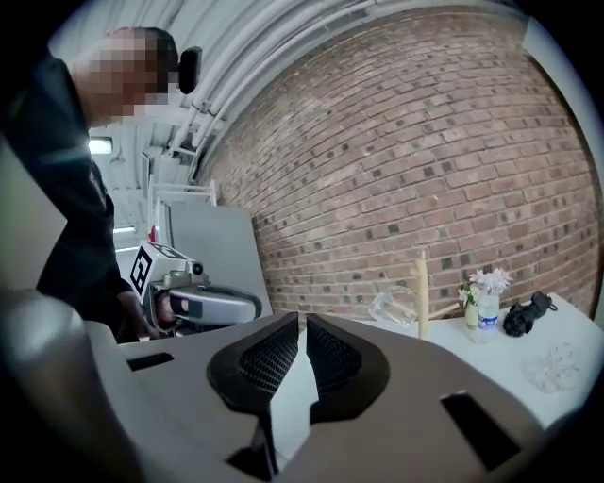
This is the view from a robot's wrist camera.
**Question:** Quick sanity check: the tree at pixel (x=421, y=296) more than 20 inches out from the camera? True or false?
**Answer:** False.

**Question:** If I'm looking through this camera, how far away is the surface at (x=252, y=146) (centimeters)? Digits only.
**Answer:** 95.4

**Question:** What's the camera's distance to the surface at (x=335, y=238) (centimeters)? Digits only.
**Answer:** 66.9

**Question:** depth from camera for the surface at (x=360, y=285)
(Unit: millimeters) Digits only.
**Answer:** 621

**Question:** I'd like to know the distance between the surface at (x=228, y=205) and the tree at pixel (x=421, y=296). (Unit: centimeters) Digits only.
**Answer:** 142.5

